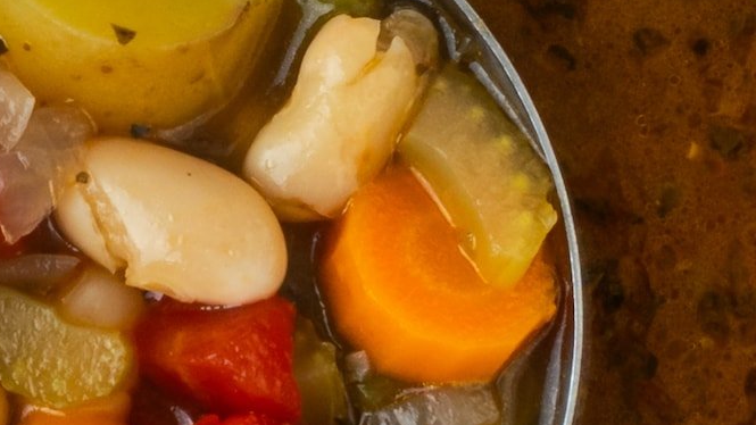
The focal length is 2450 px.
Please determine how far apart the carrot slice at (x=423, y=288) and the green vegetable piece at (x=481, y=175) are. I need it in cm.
1.0 cm.
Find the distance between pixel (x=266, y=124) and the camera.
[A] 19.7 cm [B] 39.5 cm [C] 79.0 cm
[A] 19.7 cm
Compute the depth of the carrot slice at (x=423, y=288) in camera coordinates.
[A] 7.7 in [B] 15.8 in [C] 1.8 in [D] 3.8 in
[A] 7.7 in
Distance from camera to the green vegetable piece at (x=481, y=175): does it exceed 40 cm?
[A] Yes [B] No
[B] No
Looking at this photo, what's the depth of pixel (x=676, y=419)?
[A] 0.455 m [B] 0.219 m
[B] 0.219 m
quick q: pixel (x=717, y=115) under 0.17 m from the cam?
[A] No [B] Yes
[A] No
